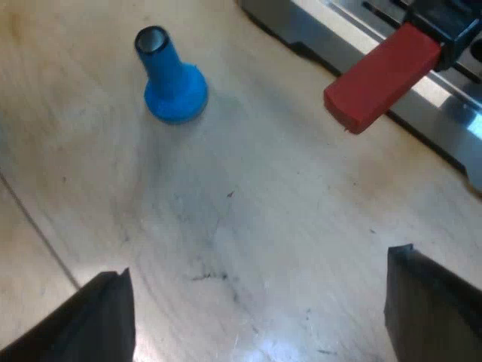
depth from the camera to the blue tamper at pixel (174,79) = 34 cm
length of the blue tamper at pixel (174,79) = 7 cm
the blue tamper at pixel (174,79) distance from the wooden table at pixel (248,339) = 19 cm
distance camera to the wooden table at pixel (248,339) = 30 cm
